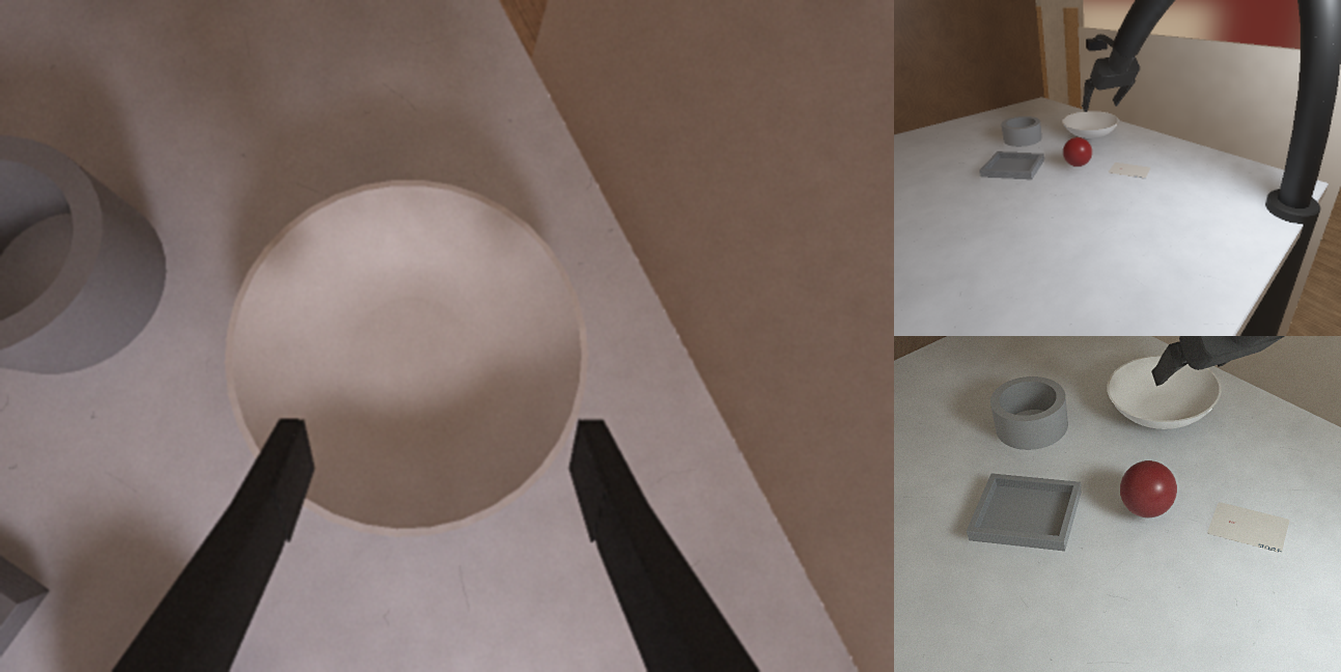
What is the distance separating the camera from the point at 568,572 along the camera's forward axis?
0.704 ft

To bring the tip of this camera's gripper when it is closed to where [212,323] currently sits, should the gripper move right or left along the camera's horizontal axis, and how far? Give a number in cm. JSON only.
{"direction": "left", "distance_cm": 12.1}

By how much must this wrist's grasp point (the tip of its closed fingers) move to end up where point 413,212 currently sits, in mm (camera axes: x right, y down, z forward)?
(-15, -94, 86)

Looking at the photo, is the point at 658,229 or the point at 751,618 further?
the point at 658,229

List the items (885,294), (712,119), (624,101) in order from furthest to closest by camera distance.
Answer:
(624,101) > (712,119) > (885,294)

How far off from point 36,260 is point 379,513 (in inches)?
8.89

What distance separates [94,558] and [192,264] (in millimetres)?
147

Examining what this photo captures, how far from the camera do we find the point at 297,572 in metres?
0.209

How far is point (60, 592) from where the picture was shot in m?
0.202

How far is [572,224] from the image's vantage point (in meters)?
0.254

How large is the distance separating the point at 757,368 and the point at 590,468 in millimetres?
477

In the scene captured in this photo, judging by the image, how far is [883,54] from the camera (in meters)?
0.285

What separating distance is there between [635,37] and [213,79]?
429 millimetres

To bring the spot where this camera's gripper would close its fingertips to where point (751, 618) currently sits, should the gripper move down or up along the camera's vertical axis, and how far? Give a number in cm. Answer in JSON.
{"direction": "down", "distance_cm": 10.3}

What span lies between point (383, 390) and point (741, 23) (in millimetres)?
414

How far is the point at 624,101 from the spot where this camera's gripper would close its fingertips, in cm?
53.7

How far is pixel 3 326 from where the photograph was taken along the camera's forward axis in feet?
0.587

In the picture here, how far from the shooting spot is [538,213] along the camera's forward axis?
0.254 meters

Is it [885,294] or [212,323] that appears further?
[885,294]

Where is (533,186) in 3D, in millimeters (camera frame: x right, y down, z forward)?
(50, -87, 258)

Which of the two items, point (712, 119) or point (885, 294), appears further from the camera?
point (712, 119)

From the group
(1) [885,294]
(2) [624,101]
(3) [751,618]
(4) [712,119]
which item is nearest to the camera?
(3) [751,618]

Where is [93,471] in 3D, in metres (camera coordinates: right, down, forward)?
(-0.170, 0.065, 0.214)

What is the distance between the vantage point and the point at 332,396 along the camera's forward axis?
0.221 meters

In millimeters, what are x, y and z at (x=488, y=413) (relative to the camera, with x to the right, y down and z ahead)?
(20, 39, 221)

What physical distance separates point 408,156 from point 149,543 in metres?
0.238

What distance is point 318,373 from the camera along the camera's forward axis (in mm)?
221
